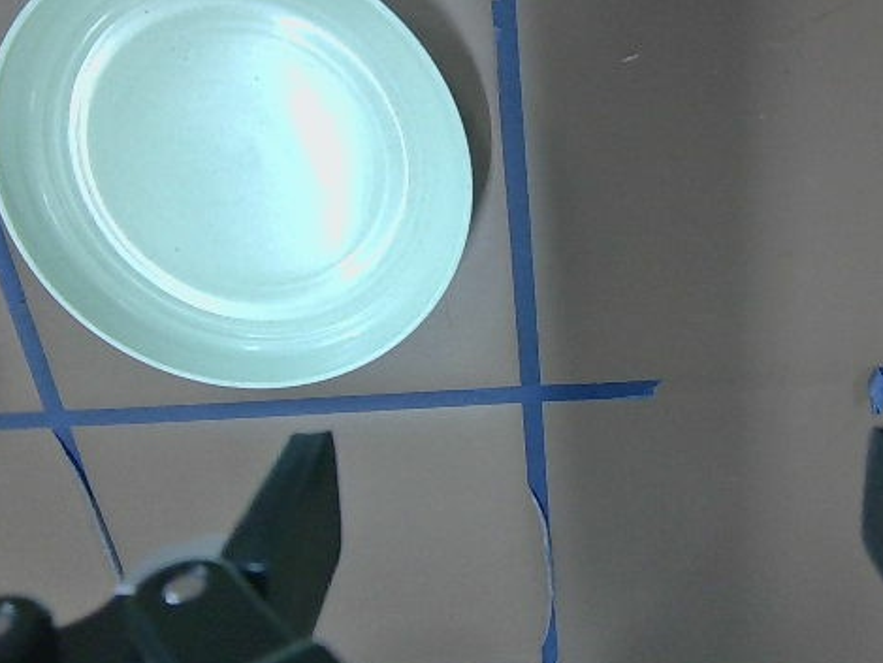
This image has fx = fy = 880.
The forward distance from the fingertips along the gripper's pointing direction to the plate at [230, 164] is 224 millimetres.
